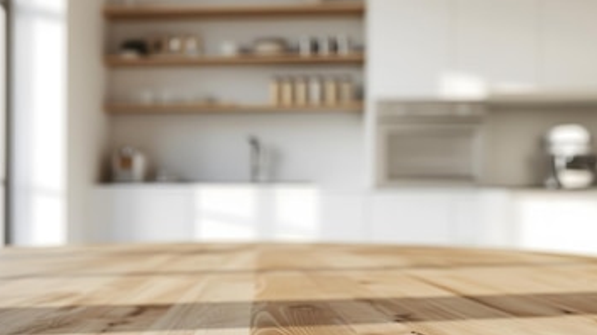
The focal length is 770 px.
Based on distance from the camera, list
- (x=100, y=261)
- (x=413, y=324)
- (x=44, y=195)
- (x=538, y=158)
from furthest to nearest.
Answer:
1. (x=538, y=158)
2. (x=44, y=195)
3. (x=100, y=261)
4. (x=413, y=324)

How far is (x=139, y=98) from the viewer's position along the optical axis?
192 inches

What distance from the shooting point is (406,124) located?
4379 millimetres

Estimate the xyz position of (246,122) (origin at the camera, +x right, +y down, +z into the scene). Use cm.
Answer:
(-34, -29, 494)

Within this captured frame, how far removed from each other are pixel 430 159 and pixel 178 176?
5.21ft

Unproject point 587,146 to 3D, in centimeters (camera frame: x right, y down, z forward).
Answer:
(172, -13, 479)

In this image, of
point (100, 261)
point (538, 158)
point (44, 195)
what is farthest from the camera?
point (538, 158)

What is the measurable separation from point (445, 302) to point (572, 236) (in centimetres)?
334

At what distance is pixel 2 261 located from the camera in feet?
4.84

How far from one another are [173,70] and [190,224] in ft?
3.75

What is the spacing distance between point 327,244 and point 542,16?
9.44ft

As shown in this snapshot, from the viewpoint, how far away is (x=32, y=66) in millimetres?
4031

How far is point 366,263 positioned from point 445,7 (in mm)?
3105

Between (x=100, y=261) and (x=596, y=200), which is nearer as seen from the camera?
(x=100, y=261)

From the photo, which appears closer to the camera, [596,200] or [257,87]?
[596,200]

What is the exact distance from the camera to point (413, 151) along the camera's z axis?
447 cm

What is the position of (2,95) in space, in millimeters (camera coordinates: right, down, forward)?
(-1583, -385, 3990)

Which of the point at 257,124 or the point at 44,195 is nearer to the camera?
the point at 44,195

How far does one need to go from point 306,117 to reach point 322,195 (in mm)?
802

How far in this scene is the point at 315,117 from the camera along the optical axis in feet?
16.2

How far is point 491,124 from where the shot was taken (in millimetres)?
4807

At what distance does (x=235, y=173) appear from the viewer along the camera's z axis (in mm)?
4949

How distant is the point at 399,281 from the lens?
1238mm
